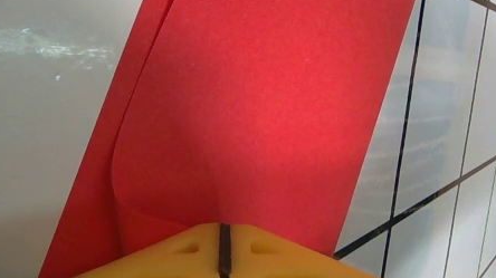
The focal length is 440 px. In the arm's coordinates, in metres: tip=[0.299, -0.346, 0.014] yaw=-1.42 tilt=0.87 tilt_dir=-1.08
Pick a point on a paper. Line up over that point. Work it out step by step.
Paper: at (288, 38)
Where the gripper would land: (208, 236)
Error right in the image ≈ 0.027 m
Error up in the image ≈ 0.042 m
Image right, in the arm's axes = (cos(yaw), sin(yaw)) = (cos(-1.42), sin(-1.42)) = (0.150, -0.989)
Image up, in the arm's axes = (-sin(yaw), cos(yaw)) = (0.989, 0.150)
Move = error right × image right + error up × image up = 0.027 × (0.150, -0.989) + 0.042 × (0.989, 0.150) = (0.046, -0.020) m
Target = tip + move = (0.299, -0.346) + (0.046, -0.020) = (0.345, -0.366) m
Distance to move = √(0.046² + (-0.020)²) = 0.050 m
Lined up before moving (within 0.02 m)? 0.050 ≥ 0.02, so no
